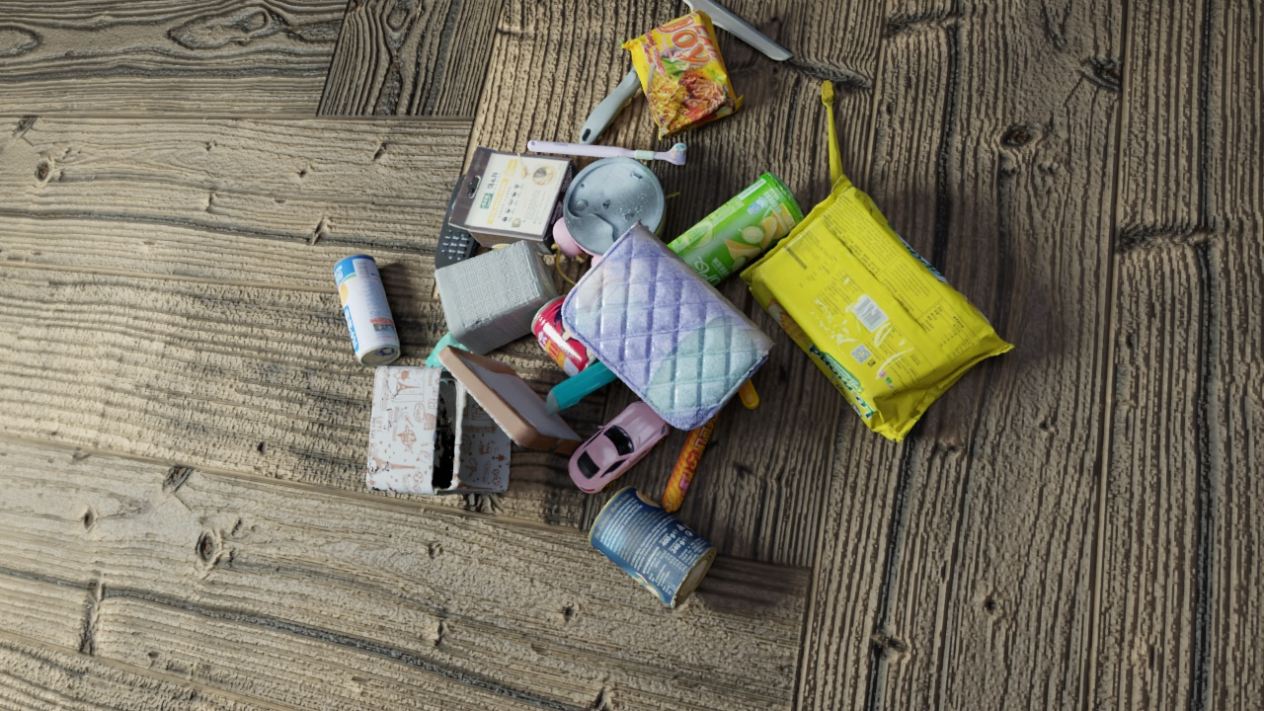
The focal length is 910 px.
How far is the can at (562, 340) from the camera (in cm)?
100.9
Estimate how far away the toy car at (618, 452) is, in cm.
97.8
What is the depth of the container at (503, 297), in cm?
104.3
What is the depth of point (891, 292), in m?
0.883
